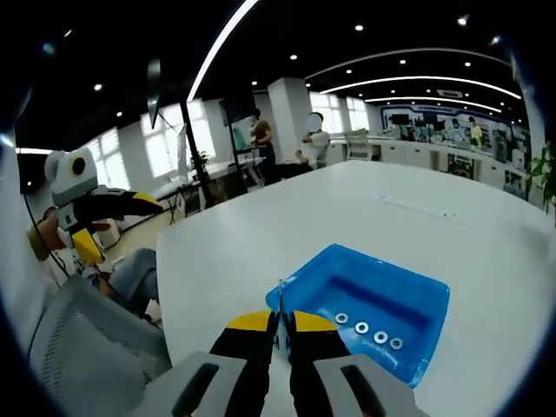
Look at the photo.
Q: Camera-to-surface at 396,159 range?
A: Approx. 6.8 ft.
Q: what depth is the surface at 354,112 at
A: Approx. 17.3 ft.
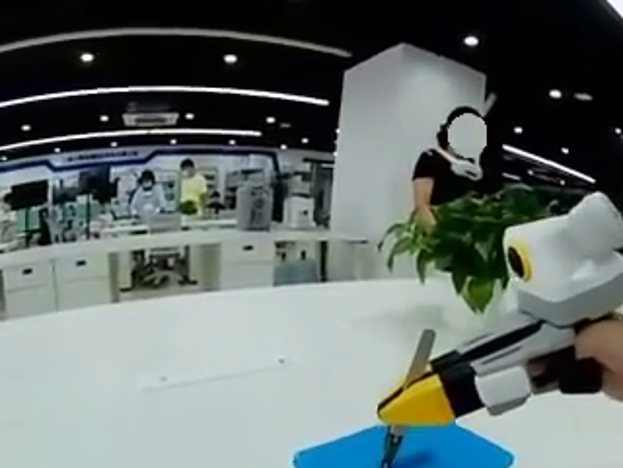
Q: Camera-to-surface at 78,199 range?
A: Approx. 15.9 ft.
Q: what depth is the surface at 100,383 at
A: Approx. 1.8 ft.
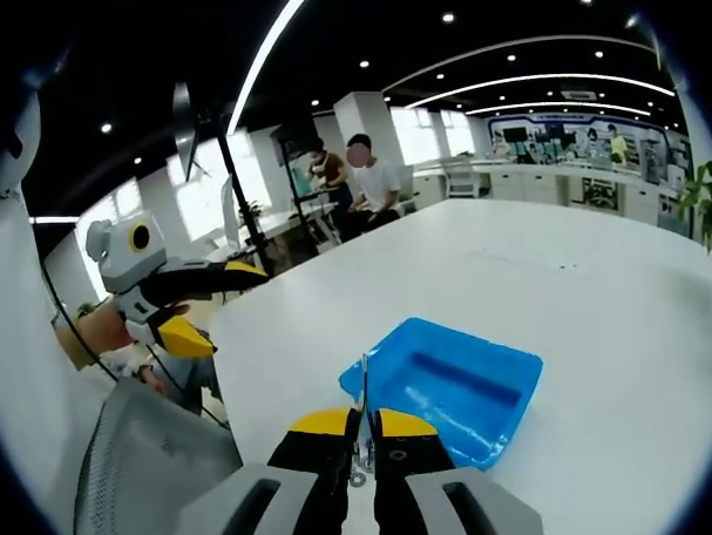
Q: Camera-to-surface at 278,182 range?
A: Approx. 13.9 ft.
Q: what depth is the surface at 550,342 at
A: Approx. 0.8 ft.
